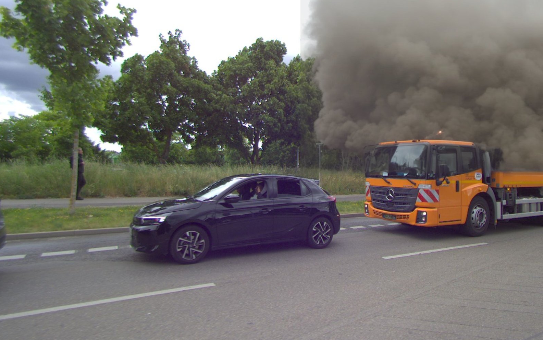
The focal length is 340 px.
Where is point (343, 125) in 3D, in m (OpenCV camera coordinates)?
(5.03, -2.99, 23.32)

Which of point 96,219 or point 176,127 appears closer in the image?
point 96,219

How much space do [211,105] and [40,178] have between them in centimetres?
987

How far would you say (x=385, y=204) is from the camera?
8392 mm

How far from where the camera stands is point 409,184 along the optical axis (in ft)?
25.1

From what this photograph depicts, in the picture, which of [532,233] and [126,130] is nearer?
[532,233]

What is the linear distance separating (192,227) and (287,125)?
16.4m

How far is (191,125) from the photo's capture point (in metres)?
23.8

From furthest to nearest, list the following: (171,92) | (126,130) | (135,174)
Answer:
(126,130), (171,92), (135,174)

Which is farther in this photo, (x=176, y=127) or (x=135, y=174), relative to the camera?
(x=176, y=127)

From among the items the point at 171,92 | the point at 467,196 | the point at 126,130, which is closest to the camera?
the point at 467,196

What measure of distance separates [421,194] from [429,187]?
0.23m

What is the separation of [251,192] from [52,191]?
34.2 feet

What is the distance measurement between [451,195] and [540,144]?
4375 mm

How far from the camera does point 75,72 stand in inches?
373

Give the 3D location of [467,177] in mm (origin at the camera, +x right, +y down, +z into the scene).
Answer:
(4792, 176, 7922)

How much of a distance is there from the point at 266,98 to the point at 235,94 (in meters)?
2.09

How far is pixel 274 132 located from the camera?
23.4 metres

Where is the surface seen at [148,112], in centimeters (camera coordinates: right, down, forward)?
(-646, -293, 1839)

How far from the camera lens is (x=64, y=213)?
9.20 meters

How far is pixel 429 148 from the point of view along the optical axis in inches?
351

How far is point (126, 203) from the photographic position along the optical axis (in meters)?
11.4

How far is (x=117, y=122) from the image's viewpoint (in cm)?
1966
